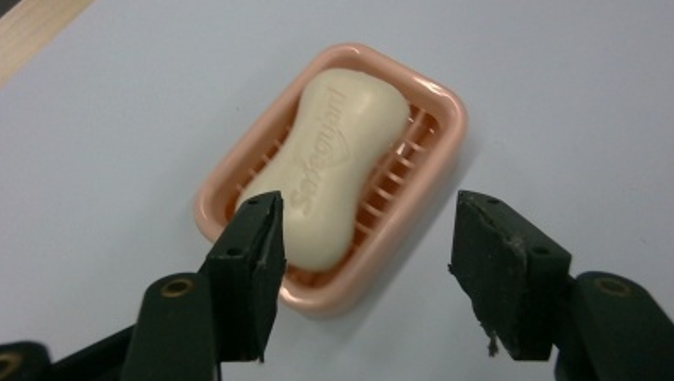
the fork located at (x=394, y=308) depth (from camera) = Not visible.
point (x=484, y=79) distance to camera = 8 in.
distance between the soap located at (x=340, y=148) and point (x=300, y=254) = 2 in.
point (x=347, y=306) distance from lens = 7 in.
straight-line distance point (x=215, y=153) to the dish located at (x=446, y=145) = 5 in.
